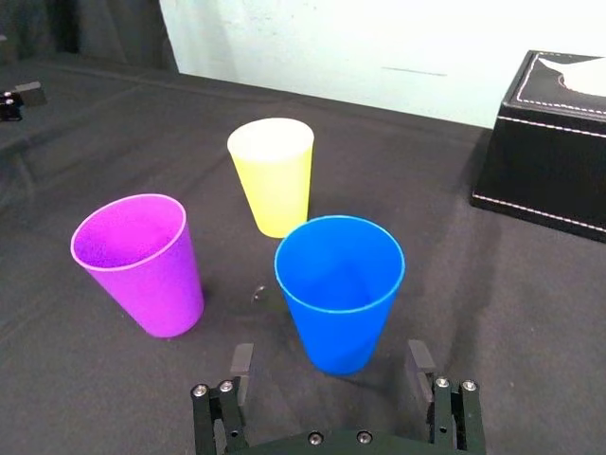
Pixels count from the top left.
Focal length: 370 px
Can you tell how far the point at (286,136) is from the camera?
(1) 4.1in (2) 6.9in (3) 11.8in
3
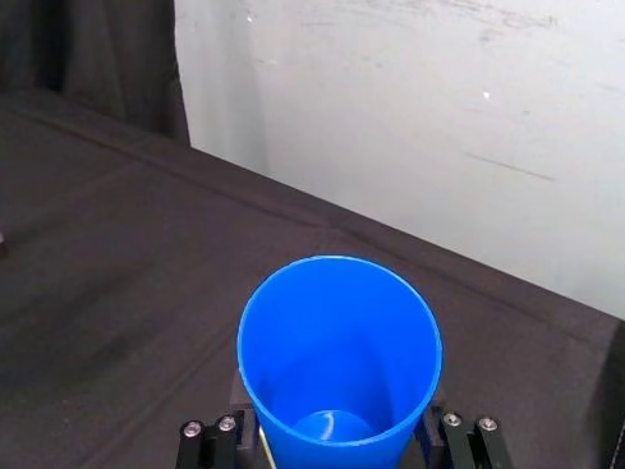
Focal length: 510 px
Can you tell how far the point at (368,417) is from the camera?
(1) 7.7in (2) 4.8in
1
